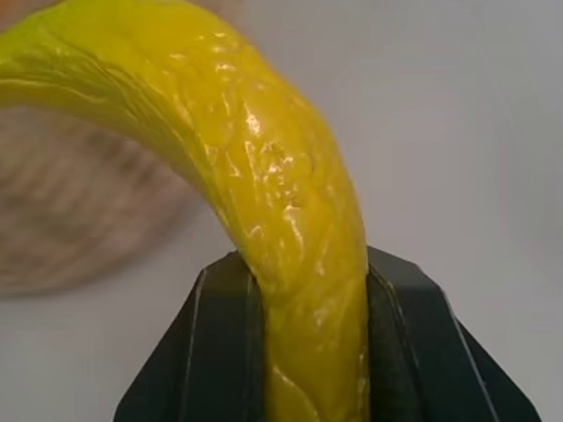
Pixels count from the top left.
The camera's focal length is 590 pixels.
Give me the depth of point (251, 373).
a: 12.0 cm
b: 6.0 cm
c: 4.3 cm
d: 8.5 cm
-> b
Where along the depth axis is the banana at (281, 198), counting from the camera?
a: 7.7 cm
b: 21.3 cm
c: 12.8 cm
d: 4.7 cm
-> a
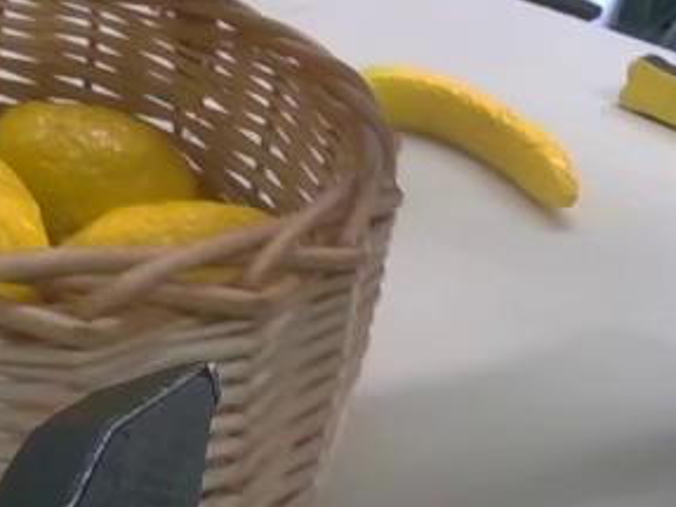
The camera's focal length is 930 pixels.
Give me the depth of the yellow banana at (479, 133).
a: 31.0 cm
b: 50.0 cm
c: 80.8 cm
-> b
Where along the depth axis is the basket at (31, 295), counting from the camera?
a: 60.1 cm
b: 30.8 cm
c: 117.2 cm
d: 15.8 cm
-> d
